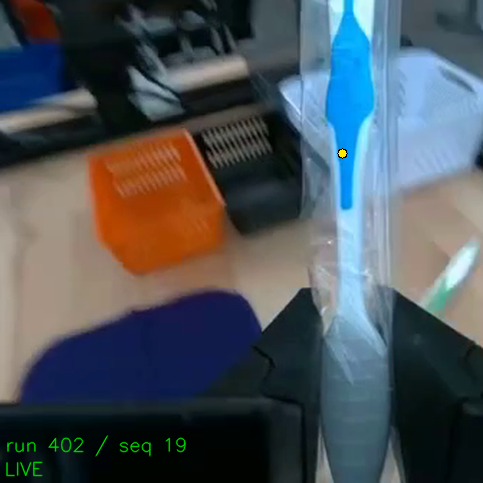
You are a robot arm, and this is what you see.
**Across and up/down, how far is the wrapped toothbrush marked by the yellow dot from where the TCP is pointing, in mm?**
left by 1, then up by 36

